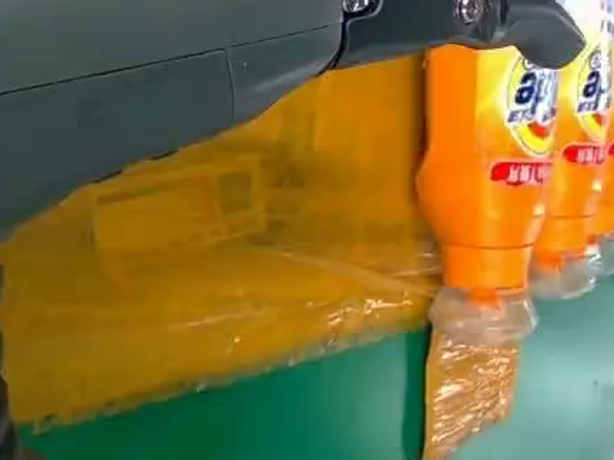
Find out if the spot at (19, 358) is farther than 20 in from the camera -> no
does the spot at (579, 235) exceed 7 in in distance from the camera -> yes
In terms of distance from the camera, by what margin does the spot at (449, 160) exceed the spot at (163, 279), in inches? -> 2.6
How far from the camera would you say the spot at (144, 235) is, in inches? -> 9.7
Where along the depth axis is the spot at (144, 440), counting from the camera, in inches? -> 10.2
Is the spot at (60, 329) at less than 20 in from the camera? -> yes
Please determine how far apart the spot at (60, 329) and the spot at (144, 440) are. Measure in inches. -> 2.4
